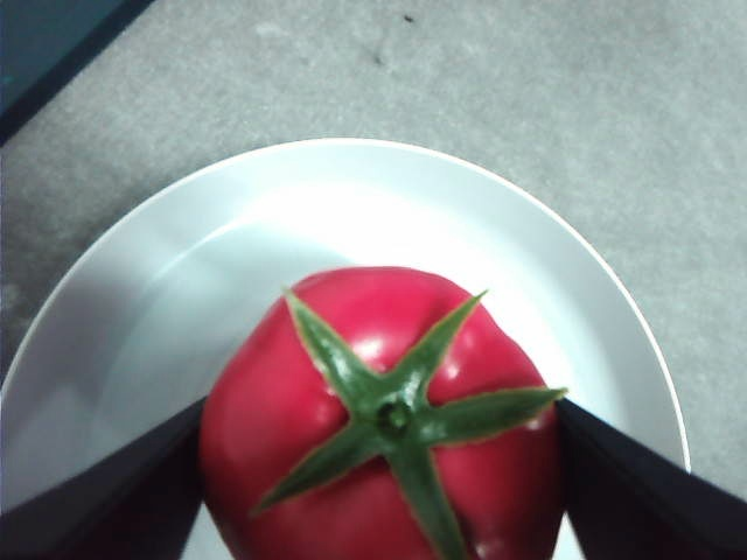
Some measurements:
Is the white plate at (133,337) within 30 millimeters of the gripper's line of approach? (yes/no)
No

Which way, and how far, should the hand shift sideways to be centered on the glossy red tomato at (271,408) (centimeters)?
2.0 centimeters left

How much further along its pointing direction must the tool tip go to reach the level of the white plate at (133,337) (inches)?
1.3 inches

